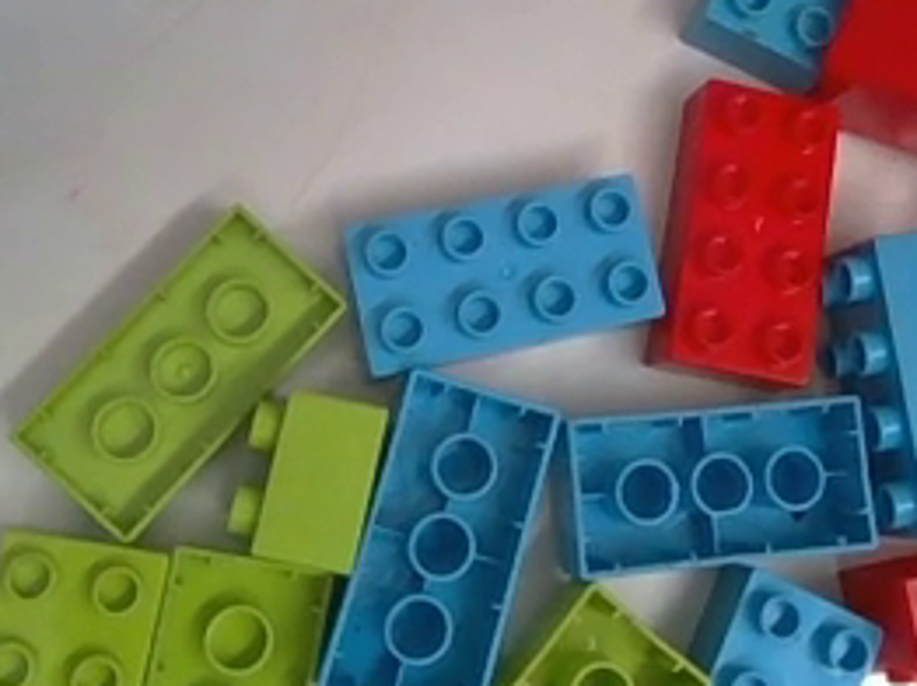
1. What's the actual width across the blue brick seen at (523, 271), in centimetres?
around 3.1cm
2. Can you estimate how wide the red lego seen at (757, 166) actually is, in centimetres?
around 3.4cm
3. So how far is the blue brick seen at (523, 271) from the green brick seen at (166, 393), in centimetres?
around 7.6cm
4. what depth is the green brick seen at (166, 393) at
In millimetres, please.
around 274mm
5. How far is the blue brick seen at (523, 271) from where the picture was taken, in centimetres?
around 28.8cm
